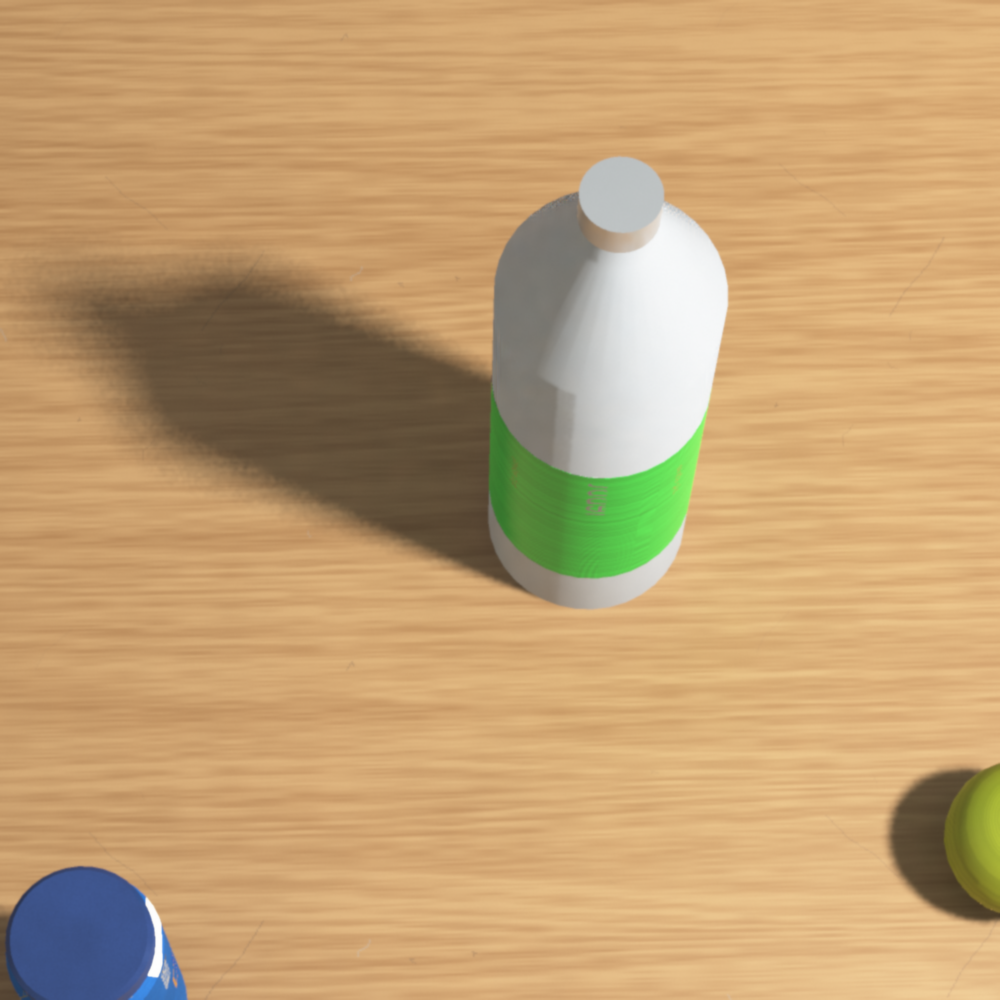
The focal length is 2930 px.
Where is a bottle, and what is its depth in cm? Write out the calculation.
Position in the image: (600, 386)
Edge pixels: (492, 379), (711, 386)
Span in the image = sqrt((711 - 492)**2 + (386 - 379)**2) = 219 px
Actual span ~ 8.6 cm
Depth = focal length * actual span / span in the image = 2930 * 8.6 / 219 = 115.1 cm
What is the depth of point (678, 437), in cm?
114.4
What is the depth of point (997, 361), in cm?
134.5
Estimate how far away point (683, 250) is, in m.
1.064
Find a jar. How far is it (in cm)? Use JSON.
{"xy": [89, 941], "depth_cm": 110.9}
